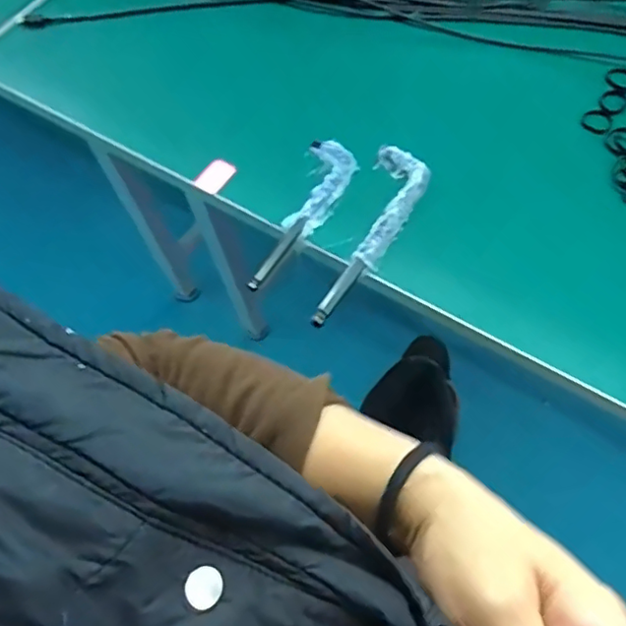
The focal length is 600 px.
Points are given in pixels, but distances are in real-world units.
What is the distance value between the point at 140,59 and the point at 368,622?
0.685 meters

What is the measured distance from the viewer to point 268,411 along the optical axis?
30.7 centimetres

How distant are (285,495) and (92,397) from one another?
0.060 metres

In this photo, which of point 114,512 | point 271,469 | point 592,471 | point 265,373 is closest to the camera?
point 114,512

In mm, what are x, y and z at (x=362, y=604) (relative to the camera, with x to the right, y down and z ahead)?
(16, 94, 188)

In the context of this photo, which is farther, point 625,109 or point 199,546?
point 625,109

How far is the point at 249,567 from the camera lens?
17.5 centimetres

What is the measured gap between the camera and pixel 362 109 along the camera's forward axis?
0.824m

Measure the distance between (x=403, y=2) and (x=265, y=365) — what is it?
1.547ft

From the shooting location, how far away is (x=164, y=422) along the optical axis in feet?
0.535

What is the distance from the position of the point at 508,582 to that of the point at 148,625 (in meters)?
0.127

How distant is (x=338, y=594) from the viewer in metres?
0.184

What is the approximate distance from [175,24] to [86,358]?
2.006ft

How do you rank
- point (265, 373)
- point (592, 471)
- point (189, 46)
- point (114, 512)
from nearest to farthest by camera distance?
point (114, 512) < point (265, 373) < point (189, 46) < point (592, 471)

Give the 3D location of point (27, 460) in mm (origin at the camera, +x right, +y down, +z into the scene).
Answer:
(-69, 36, 148)

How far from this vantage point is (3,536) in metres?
0.138

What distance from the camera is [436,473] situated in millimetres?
262

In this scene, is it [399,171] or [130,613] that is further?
[399,171]

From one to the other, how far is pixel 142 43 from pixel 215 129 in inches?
8.18

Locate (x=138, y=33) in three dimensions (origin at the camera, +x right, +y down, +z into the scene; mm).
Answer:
(-186, -299, 666)

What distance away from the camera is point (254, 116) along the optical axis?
87.9 centimetres

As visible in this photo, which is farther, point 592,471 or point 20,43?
point 592,471

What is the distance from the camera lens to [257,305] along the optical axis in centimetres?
107.8
